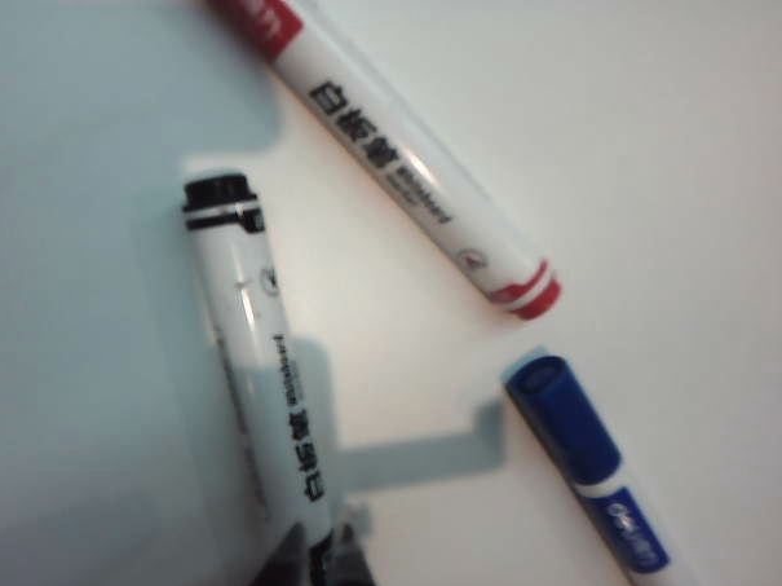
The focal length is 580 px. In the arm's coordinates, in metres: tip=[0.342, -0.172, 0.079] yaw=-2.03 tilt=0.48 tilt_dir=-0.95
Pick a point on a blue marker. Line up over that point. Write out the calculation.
Blue marker: at (544, 391)
Spot straight below the gripper: (300, 474)
Gap right in the image ≈ 0.057 m
Gap up in the image ≈ 0.016 m
Image right, in the arm's axes = (cos(yaw), sin(yaw)) = (cos(-2.03), sin(-2.03)) = (-0.443, -0.896)
Image up, in the arm's axes = (-sin(yaw), cos(yaw)) = (0.896, -0.443)
Move = gap right * image right + gap up * image up = 0.057 * (-0.443, -0.896) + 0.016 * (0.896, -0.443) = (-0.011, -0.058) m
Goal = tip + move = (0.342, -0.172) + (-0.011, -0.058) = (0.331, -0.230) m
Distance to move = sqrt((-0.011)^2 + (-0.058)^2) = 0.059 m
Lined up already (within 0.02 m)? 0.059 >= 0.02, so no
